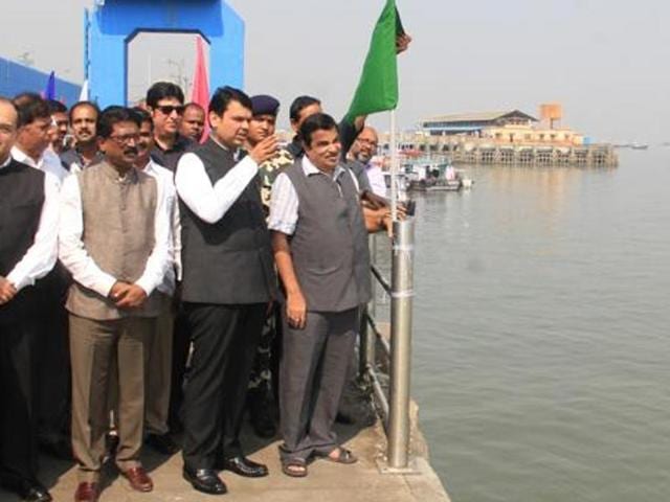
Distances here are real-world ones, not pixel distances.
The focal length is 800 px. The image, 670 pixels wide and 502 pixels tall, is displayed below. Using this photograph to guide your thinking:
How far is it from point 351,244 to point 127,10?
4024mm

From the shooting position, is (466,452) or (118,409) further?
(466,452)

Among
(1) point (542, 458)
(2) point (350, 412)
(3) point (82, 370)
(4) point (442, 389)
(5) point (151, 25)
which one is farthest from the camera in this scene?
(4) point (442, 389)

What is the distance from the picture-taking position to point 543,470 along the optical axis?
26.6 ft

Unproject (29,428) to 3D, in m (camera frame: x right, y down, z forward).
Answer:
(-1.24, 0.72, 3.25)

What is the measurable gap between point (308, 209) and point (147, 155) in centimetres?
76

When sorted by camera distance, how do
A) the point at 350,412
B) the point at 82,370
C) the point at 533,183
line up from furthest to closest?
the point at 533,183, the point at 350,412, the point at 82,370

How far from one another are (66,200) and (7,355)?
2.15 ft

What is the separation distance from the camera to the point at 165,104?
4.04 meters

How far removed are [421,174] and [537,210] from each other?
10579 mm

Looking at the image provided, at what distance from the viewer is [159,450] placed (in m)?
3.79

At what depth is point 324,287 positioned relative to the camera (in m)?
3.58

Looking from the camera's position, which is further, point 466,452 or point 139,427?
point 466,452

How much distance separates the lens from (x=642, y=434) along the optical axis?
9.16 metres

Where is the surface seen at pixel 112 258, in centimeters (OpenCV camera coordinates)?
(-88, 3, 318)

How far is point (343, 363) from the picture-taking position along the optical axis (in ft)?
12.5

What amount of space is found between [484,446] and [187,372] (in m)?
5.48

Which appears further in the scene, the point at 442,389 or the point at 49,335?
the point at 442,389

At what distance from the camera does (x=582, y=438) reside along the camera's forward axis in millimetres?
9000

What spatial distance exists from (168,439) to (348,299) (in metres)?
1.10

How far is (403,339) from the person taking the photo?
12.0ft

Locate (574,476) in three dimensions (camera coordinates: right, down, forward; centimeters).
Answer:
(239, 225, 801)

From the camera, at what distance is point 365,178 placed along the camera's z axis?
191 inches
